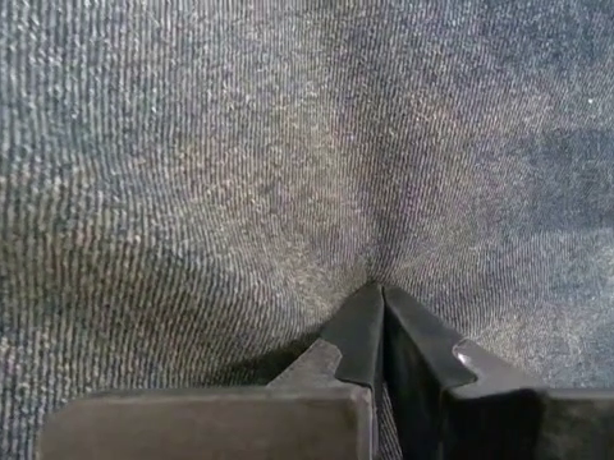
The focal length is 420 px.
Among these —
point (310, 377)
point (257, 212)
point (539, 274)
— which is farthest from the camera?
point (539, 274)

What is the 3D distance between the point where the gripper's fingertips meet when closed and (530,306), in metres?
0.05

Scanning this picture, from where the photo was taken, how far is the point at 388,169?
9.9 centimetres

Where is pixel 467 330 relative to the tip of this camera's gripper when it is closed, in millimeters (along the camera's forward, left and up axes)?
(4, -27, -8)

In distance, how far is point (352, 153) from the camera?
0.316 feet

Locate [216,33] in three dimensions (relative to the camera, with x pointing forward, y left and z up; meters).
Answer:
(0.079, 0.017, 0.037)

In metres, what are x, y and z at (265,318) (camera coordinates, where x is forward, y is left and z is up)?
(0.083, 0.008, -0.018)

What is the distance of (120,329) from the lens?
7.6 cm

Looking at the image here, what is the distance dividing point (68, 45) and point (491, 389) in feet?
0.28

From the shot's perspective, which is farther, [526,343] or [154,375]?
[526,343]

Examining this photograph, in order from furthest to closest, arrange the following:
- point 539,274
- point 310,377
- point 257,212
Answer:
point 539,274, point 257,212, point 310,377

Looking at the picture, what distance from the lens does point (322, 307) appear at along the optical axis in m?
0.09

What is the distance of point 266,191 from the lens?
0.279 feet

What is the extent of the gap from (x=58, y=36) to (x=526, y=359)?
0.14m

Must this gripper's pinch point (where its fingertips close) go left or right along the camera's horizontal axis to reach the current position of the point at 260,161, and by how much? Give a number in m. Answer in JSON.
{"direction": "left", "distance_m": 0.028}

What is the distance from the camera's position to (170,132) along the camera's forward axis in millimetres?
76

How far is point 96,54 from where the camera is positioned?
0.236ft

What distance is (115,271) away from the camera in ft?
0.24

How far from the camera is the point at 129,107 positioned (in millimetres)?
73

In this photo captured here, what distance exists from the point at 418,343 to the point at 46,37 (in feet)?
0.26

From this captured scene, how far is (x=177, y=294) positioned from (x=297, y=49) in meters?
0.06

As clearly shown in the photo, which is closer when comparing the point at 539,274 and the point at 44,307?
the point at 44,307

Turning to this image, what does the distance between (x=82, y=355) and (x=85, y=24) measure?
0.186 feet

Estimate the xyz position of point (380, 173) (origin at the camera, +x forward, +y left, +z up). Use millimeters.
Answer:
(98, -18, 14)
